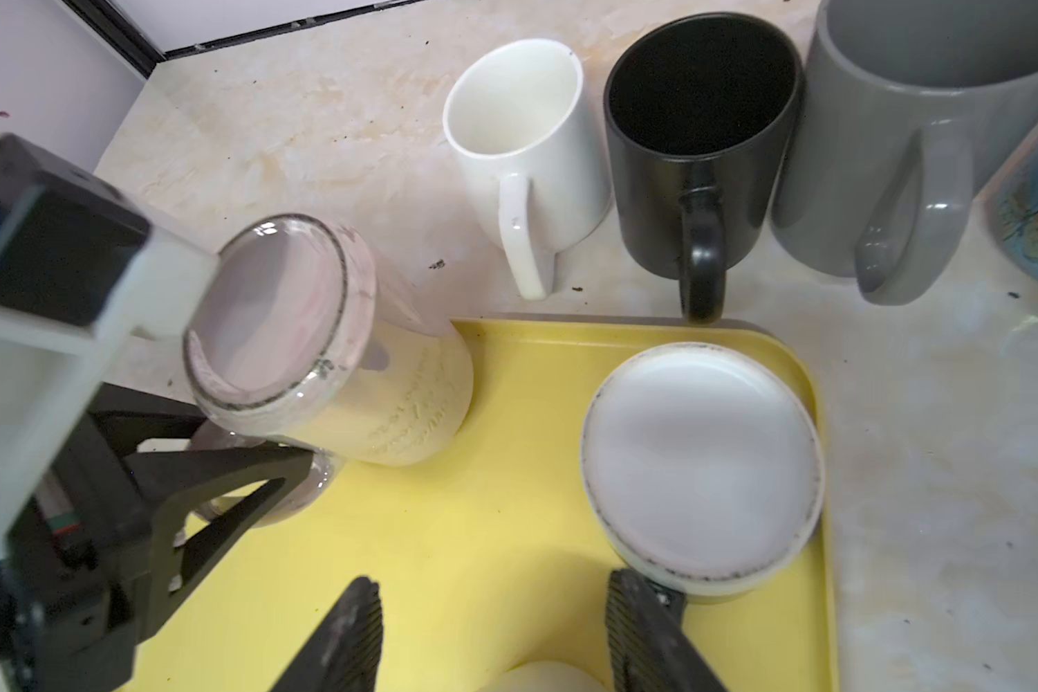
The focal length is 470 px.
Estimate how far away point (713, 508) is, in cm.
13.3
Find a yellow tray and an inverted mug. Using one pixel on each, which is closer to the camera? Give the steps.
Yellow tray: at (494, 455), depth ≈ 26.7 cm
Inverted mug: at (701, 455), depth ≈ 13.9 cm
Compare the depths: 13.9 < 26.7
Closer to the camera: inverted mug
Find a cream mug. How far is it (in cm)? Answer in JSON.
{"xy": [350, 383], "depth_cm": 17.2}
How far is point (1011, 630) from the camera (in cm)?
17.6
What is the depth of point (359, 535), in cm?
27.6
